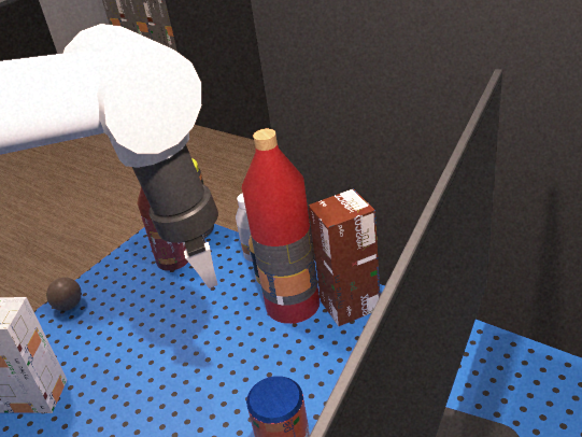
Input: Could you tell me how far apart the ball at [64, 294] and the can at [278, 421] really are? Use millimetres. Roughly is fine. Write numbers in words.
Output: Five hundred two millimetres
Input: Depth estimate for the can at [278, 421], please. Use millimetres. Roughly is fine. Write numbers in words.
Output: Seven hundred fifteen millimetres
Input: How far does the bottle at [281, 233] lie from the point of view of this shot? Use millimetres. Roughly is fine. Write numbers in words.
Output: Eight hundred ninety-three millimetres
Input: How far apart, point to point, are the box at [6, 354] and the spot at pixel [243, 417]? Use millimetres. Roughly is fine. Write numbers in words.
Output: Three hundred twenty-five millimetres
